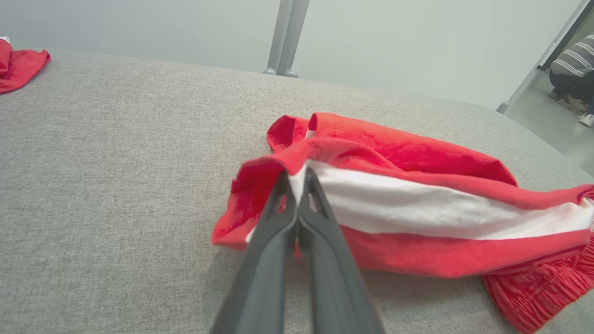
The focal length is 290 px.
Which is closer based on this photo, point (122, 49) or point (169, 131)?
point (169, 131)

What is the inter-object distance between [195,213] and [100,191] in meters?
0.062

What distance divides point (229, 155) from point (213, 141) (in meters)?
0.021

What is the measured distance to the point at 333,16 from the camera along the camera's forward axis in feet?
2.228

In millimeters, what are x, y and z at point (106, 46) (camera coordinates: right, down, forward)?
(-398, -253, 562)

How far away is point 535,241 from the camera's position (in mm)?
176

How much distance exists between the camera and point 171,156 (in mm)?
215

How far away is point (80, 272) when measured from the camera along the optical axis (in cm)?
14.2

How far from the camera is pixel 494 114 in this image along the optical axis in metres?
0.560

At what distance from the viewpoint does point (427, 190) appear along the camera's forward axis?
0.151 m

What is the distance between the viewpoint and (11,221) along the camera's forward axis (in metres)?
0.147

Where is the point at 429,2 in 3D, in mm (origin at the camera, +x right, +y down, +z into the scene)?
(346, -432, 727)

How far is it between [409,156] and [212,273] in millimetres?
147

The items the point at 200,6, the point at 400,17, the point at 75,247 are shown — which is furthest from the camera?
the point at 400,17

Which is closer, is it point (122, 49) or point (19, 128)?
point (19, 128)

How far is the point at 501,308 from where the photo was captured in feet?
0.645

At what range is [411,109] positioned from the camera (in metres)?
0.437

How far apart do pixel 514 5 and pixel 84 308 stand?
1145 mm

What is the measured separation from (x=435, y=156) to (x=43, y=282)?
244 mm

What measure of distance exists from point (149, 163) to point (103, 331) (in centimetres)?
11.3

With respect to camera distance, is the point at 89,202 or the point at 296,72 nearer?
the point at 89,202

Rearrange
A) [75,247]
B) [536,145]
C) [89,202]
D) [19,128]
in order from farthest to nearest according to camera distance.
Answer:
1. [536,145]
2. [19,128]
3. [89,202]
4. [75,247]

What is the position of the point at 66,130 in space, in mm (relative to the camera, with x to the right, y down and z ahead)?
(-176, -28, 205)
